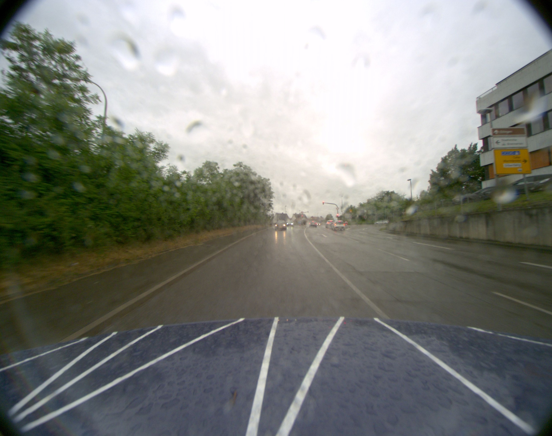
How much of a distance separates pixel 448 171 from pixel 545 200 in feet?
68.1

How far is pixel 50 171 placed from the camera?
16.8 ft

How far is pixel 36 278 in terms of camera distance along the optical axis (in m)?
4.41

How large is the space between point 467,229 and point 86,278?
19.1 m

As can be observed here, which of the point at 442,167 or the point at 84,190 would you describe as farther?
the point at 442,167

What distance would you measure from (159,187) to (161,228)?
88.6 inches

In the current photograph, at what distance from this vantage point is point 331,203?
4931 cm

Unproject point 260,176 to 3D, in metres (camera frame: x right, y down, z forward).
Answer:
(-3.28, -8.40, 37.59)

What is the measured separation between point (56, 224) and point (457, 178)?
1445 inches

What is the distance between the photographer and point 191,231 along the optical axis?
1317 centimetres

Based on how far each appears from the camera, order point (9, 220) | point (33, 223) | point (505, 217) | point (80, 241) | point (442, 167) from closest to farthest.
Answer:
point (9, 220)
point (33, 223)
point (80, 241)
point (505, 217)
point (442, 167)

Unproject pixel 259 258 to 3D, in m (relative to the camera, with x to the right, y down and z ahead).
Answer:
(-0.75, 1.64, 8.19)

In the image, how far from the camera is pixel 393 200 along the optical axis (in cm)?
7641

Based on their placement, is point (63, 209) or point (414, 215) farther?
point (414, 215)

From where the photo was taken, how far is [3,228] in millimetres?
3989

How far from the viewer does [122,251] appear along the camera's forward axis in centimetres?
726

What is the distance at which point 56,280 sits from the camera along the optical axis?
4.55 m

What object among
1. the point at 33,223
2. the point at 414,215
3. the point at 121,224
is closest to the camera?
the point at 33,223

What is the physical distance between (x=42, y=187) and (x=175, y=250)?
5.17m

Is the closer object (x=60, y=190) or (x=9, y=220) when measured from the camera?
(x=9, y=220)

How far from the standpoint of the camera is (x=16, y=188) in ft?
15.1

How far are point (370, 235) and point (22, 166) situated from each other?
21486 millimetres

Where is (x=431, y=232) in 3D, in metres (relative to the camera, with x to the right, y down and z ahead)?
(12.91, 1.00, 16.19)
